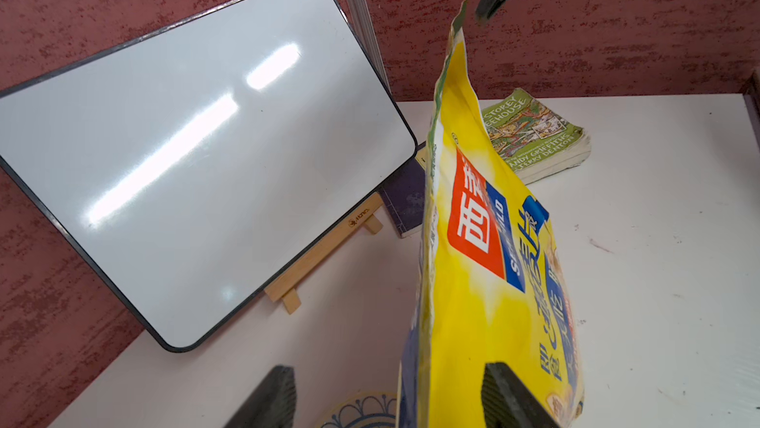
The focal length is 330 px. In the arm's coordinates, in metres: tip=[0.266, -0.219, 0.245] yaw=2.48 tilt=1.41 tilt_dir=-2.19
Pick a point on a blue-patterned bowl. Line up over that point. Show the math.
Blue-patterned bowl: at (361, 421)
Where the gripper would land: (402, 401)
Error right in the image ≈ -0.082 m
Error up in the image ≈ 0.071 m, ignoring height (the point only appears below the landing spot because of the viewpoint)
Image right, in the arm's axes = (cos(yaw), sin(yaw)) = (cos(2.48), sin(2.48)) = (-0.789, 0.614)
Image up, in the arm's axes = (-sin(yaw), cos(yaw)) = (-0.614, -0.789)
Move = error right · image right + error up · image up = -0.082 · (-0.789, 0.614) + 0.071 · (-0.614, -0.789) = (0.021, -0.106) m
Target = tip + move = (0.266, -0.219) + (0.021, -0.106) = (0.287, -0.325) m
Distance to move = √(0.021² + (-0.106)²) = 0.108 m
Lined up before moving (within 0.02 m)? 0.108 ≥ 0.02, so no
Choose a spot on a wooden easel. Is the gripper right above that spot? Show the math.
Wooden easel: at (280, 289)
Where the gripper would land: (402, 401)
Error right in the image ≈ -0.190 m
Error up in the image ≈ 0.210 m
Image right, in the arm's axes = (cos(yaw), sin(yaw)) = (cos(2.48), sin(2.48)) = (-0.789, 0.614)
Image up, in the arm's axes = (-sin(yaw), cos(yaw)) = (-0.614, -0.789)
Move = error right · image right + error up · image up = -0.190 · (-0.789, 0.614) + 0.210 · (-0.614, -0.789) = (0.021, -0.282) m
Target = tip + move = (0.266, -0.219) + (0.021, -0.282) = (0.287, -0.501) m
Distance to move = √(0.021² + (-0.282)²) = 0.283 m
Lined up (within 0.02 m)? 0.283 ≥ 0.02, so no
